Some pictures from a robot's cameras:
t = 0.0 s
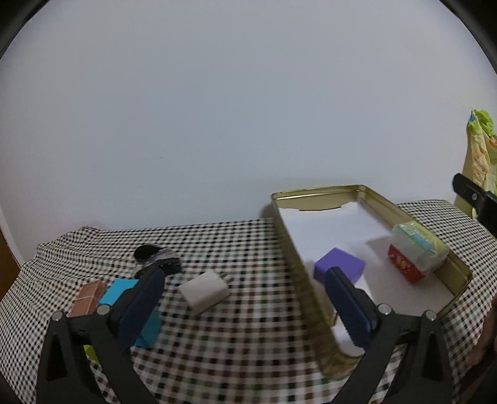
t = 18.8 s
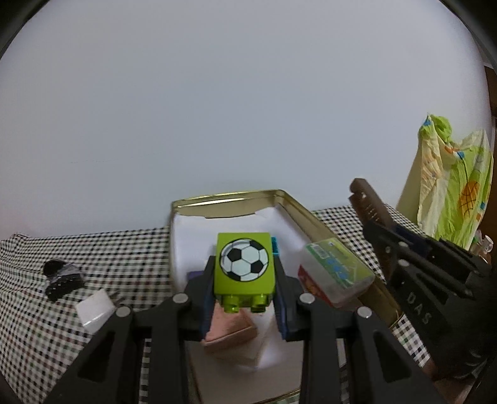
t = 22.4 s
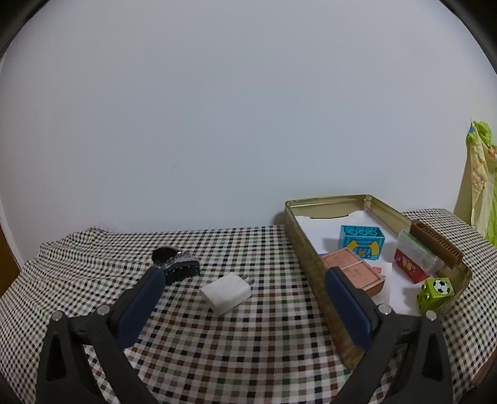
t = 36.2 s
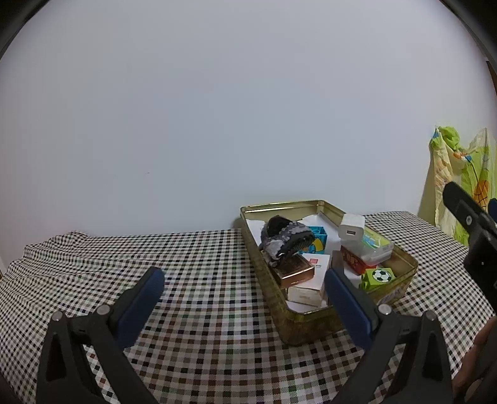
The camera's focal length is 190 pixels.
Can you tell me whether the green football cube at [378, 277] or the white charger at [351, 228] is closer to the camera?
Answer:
The green football cube is nearer the lens.
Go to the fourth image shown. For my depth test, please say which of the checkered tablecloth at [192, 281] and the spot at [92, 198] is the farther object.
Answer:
The spot at [92, 198] is the farther one.
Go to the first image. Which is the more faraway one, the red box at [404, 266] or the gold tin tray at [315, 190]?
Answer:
The gold tin tray, by depth.
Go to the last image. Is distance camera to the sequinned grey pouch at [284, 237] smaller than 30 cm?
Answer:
yep
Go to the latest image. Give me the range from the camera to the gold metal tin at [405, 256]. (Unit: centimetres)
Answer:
Roughly 20.2 cm.
